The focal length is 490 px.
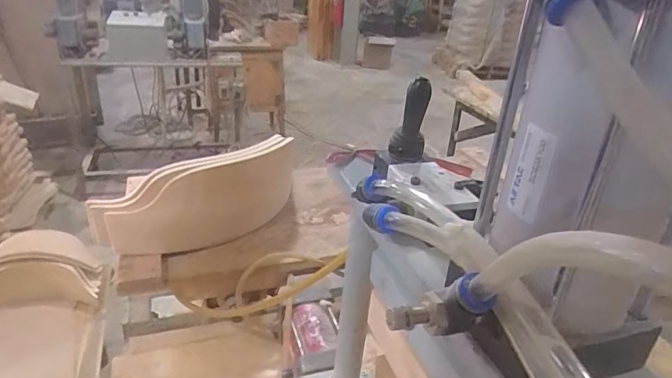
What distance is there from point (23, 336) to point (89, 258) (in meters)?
0.380

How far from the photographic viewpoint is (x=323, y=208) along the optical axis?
1.092m

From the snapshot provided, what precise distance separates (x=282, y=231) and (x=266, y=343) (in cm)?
24.0

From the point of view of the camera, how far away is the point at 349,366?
1.764 feet

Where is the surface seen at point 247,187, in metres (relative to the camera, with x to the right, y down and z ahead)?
(-0.174, -0.004, 0.972)

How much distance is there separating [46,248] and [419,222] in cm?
220.3

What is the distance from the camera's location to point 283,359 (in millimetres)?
865

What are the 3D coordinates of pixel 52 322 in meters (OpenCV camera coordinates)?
(-1.140, 0.536, 1.978)

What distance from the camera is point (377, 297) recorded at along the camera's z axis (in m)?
0.421

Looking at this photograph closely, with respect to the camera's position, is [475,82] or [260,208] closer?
[260,208]

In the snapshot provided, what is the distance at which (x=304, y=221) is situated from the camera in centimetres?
108.0

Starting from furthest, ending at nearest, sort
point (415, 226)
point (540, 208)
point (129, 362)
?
point (129, 362)
point (415, 226)
point (540, 208)

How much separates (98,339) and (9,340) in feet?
1.261

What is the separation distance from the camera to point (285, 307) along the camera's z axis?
845 mm

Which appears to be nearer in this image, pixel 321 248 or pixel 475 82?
pixel 321 248

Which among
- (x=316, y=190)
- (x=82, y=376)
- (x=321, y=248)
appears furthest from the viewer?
(x=82, y=376)

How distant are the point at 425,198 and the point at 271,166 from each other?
71.8 centimetres

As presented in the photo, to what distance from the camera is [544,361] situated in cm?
18.9

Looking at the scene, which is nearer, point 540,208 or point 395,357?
point 540,208

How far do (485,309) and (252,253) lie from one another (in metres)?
0.733

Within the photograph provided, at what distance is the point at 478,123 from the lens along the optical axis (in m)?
2.208

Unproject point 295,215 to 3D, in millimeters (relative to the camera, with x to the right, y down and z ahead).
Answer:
(-89, 58, 1088)

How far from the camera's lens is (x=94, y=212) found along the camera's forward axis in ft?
2.873
